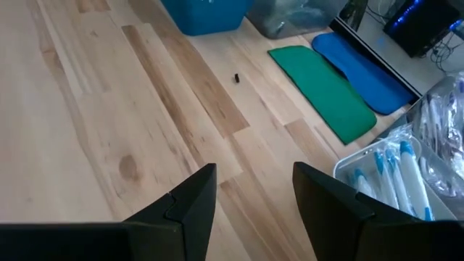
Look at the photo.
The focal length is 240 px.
- Work out how far left or right the toothbrush at pixel <409, 167> is from the claw. Reply in plain English.
- Probably 5.9 inches to the right.
- fingertips to the toothbrush at pixel <409, 167>, forward component along the tool axis only? Reply in plain English.
- 3.6 inches from the fingertips.
